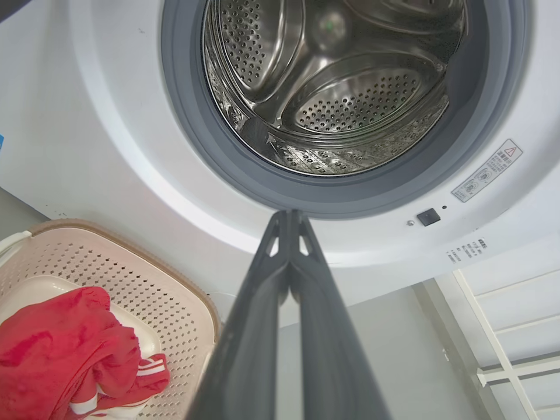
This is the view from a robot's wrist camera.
what is distance of the spot at pixel (219, 51) to the camera
(Unit: cm) 63.5
Which is closest to the camera between the spot at pixel (282, 125) and the spot at pixel (115, 138)? spot at pixel (115, 138)
What's nearer the camera in this picture, the spot at pixel (27, 71) or the spot at pixel (352, 151)? spot at pixel (27, 71)
depth of the spot at pixel (230, 58)
(Unit: cm) 64.1
camera to the spot at pixel (64, 349) distance pls
(Unit: cm) 31.6
